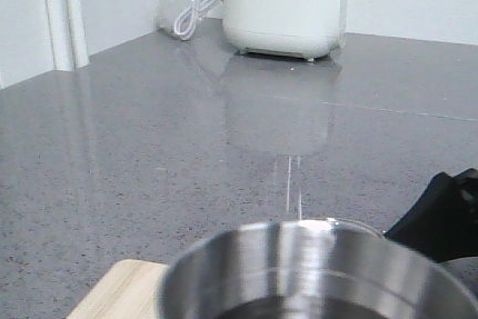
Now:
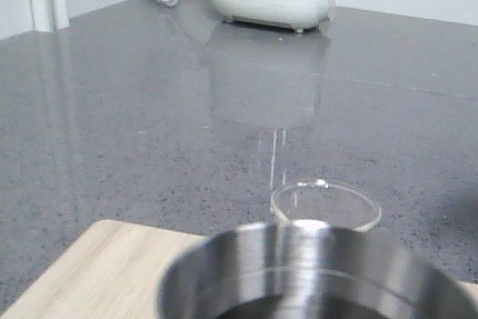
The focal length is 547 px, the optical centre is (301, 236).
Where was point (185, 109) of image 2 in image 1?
[201, 143]
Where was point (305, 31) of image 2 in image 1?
[316, 60]
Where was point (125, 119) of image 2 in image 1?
[143, 156]
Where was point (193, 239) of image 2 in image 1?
hidden
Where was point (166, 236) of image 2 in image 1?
hidden
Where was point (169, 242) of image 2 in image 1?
hidden
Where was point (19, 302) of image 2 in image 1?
out of view
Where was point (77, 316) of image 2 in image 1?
out of view
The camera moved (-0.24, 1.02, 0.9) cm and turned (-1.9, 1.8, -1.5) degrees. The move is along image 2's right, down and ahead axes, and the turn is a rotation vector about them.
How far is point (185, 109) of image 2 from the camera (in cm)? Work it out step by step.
Match in image 1: (201, 143)
Lens distortion: small
Without the rotation = (201, 143) rotated by (1.9, -1.8, 1.5) degrees = (185, 121)
Disparity in y = 121 - 109 = 12 px
Pixels from centre = 121 - 236 = -115 px
Depth = (focal length * move down - pixels from centre * move ahead) / disparity = (547 * 1.02 - (-115) * 0.9) / 12 = (557.94 - (-103.5)) / 12 = 661.44 / 12 = 55.1 cm
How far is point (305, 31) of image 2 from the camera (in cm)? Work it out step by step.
Match in image 1: (316, 60)
Lens distortion: small
Without the rotation = (316, 60) rotated by (1.9, -1.8, 1.5) degrees = (304, 40)
Disparity in y = 40 - 31 = 9 px, too small to triangulate
Depth by eye ≈ 95.6 cm
